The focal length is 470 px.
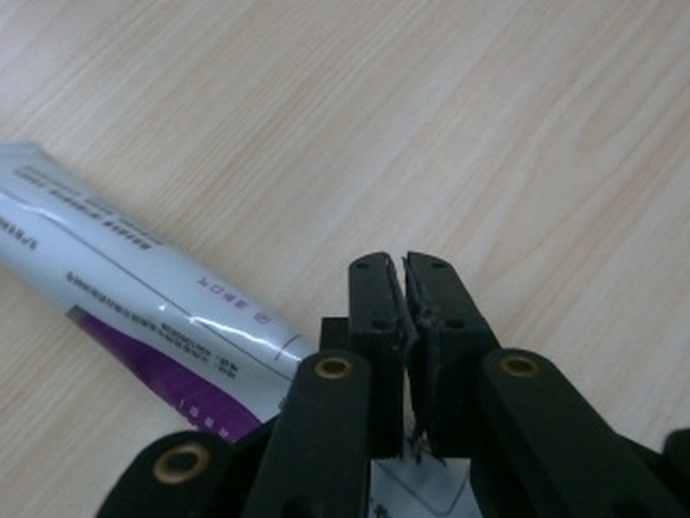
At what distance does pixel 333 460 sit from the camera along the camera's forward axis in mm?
54

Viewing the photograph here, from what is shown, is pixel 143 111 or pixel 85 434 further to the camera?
pixel 143 111

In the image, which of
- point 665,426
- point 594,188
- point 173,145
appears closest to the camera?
point 665,426

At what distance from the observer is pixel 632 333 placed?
4.64 inches

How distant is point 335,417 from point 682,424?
98mm

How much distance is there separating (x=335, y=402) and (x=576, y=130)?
120 mm

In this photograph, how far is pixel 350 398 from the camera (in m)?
0.07

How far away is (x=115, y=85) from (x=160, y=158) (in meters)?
0.04

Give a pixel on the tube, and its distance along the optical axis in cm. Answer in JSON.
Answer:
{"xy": [106, 288], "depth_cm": 12.3}

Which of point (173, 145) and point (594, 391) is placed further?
point (173, 145)

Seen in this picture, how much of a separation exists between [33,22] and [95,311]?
132 millimetres

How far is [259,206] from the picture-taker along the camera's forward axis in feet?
0.47

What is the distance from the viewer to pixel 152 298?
0.397 feet

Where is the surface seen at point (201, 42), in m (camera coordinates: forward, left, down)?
(0.170, 0.051, -0.078)

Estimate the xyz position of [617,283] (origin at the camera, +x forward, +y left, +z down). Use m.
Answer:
(0.123, -0.073, 0.007)

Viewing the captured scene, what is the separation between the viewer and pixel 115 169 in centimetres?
15.6

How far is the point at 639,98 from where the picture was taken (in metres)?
0.14

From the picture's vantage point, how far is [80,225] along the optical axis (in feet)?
0.42
